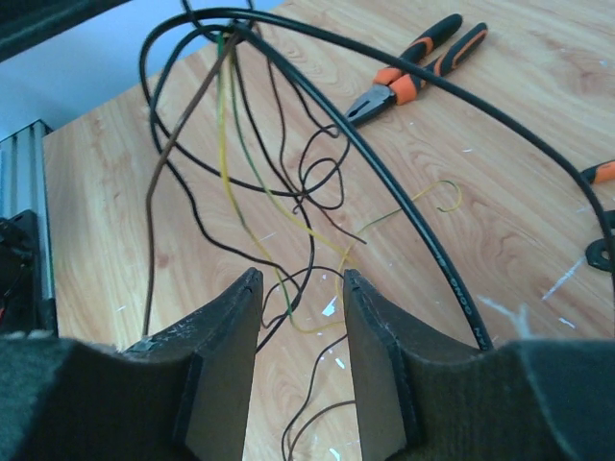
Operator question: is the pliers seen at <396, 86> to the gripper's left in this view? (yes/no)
No
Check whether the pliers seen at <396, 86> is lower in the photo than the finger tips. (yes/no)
No.
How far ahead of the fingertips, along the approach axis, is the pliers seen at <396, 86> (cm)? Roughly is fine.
Approx. 28 centimetres.
